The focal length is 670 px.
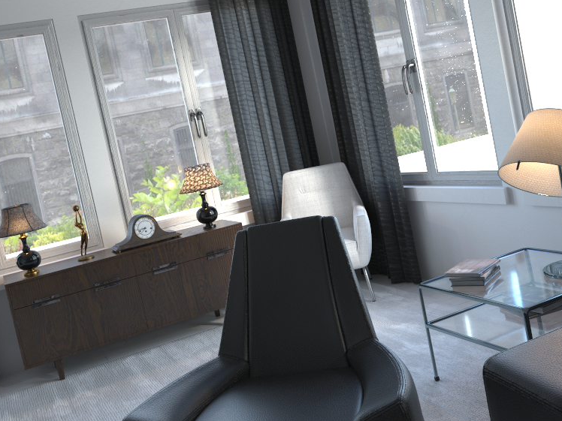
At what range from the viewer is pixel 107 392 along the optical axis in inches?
134

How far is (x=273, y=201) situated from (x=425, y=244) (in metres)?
1.07

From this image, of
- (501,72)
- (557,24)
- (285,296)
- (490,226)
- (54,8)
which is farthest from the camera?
(54,8)

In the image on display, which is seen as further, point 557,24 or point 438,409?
point 557,24

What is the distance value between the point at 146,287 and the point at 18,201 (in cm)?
99

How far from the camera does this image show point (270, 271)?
2.33m

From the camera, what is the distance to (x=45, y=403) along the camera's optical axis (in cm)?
343

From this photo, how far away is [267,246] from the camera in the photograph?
2.36 m

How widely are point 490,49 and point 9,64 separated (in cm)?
280

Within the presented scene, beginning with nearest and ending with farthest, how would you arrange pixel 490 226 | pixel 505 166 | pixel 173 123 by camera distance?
pixel 505 166, pixel 490 226, pixel 173 123

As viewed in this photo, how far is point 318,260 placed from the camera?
2.29 metres

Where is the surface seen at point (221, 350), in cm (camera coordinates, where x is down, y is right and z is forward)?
(48, -21, 231)

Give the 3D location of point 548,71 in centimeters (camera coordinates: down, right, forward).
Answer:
(-64, 123, 308)

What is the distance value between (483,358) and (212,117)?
246cm

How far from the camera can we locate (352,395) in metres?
1.93

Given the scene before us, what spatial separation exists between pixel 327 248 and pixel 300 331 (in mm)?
294

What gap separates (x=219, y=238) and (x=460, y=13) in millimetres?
1877

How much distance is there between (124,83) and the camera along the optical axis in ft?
14.1

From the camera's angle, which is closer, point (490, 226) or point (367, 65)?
point (490, 226)

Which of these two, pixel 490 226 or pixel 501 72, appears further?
pixel 490 226

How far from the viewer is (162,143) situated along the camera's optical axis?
441cm

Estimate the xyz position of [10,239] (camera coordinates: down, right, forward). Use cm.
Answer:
(18, -166, 405)

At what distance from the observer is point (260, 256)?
236cm
